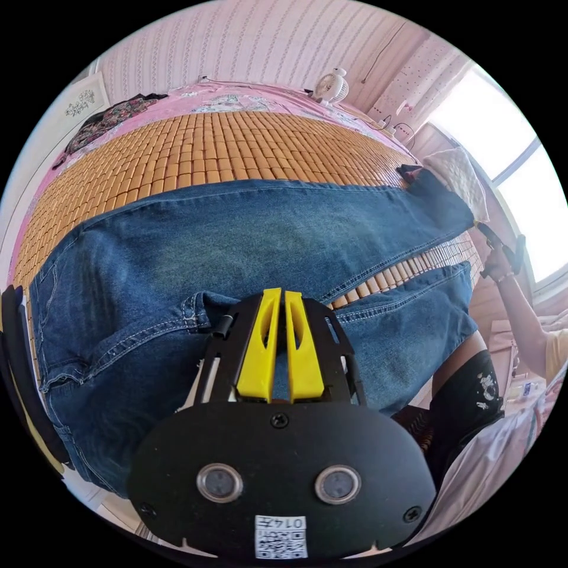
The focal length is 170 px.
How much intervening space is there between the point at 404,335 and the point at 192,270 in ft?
0.97

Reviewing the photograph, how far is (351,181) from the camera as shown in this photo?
32.4 centimetres

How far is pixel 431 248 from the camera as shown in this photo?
0.33 metres

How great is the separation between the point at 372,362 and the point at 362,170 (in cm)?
47.2

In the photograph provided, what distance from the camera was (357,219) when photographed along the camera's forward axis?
10.64 inches

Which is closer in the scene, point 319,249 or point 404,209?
point 319,249

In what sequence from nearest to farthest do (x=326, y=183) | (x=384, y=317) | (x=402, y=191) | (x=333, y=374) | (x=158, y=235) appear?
(x=333, y=374), (x=158, y=235), (x=384, y=317), (x=326, y=183), (x=402, y=191)

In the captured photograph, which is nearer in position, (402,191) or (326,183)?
(326,183)

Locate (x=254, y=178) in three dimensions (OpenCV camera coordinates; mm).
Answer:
(-54, -189, 244)

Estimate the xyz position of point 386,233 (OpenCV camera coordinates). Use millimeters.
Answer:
(197, -110, 282)

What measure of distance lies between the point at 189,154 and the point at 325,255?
32.7 cm

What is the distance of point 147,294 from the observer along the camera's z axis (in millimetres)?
144

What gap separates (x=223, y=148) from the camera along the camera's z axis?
25.3 centimetres

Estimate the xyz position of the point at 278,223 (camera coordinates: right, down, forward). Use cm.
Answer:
(-0.9, -8.9, 21.7)

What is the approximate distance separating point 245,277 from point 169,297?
0.286ft

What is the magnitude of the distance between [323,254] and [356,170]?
32.9cm

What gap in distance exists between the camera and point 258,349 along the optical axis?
0.251ft

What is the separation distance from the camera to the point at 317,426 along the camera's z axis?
0.04 meters

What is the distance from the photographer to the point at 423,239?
0.33 m

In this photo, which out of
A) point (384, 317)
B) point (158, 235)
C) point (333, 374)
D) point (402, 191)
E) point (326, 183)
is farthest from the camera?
point (402, 191)

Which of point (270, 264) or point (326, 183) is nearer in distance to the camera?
point (270, 264)

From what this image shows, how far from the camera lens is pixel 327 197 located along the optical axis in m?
0.27

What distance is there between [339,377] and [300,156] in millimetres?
417
